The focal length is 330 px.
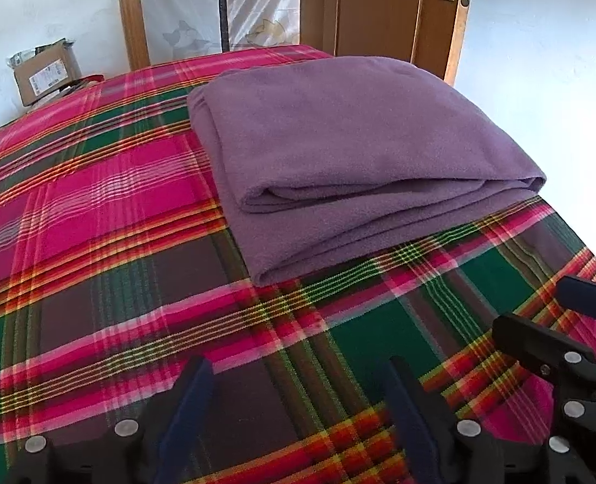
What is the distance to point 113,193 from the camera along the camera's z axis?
204mm

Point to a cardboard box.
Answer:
(46, 71)

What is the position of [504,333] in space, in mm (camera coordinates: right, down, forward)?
(89, 37, 118)

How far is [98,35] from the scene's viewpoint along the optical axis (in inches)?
33.62

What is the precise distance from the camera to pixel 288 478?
9.2 centimetres

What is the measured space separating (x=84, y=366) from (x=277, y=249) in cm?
10.3

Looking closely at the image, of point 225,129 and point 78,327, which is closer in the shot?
point 78,327

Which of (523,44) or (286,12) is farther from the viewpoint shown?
(286,12)

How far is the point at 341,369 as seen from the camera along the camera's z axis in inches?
4.77

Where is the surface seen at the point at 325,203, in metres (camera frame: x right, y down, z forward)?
(0.013, -0.018, 0.156)

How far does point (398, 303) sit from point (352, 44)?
1.258 m

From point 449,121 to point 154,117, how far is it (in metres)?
0.266

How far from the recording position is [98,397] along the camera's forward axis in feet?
0.360

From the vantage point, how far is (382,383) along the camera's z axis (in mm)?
115

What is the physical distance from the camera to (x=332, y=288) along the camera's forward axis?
148 mm

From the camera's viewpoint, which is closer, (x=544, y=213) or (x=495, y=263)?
(x=495, y=263)

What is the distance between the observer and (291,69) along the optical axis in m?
0.232

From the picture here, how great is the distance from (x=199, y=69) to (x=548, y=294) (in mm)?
479

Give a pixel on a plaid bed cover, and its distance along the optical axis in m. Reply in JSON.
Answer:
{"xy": [59, 274], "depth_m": 0.155}

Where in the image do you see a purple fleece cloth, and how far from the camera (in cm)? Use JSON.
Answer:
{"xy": [357, 150], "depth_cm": 16.5}
